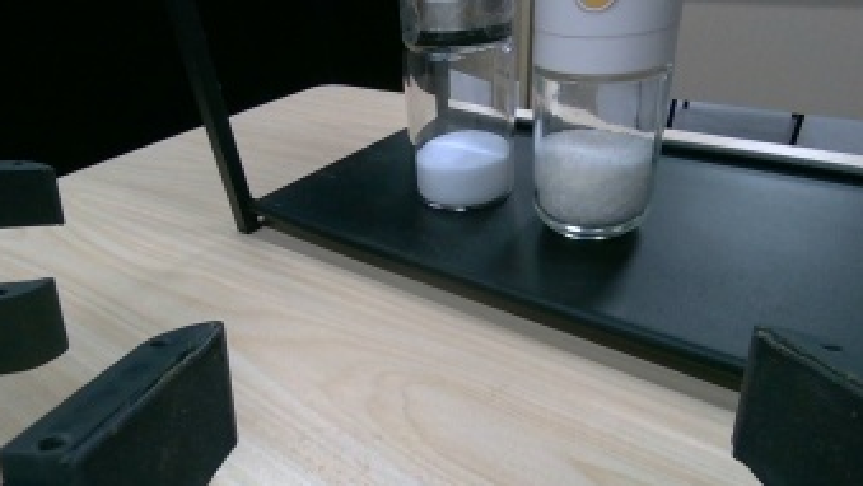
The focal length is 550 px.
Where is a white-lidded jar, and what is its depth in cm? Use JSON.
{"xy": [602, 39], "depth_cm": 21.3}
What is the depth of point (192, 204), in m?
0.369
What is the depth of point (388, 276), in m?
0.282
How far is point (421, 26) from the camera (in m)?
0.260
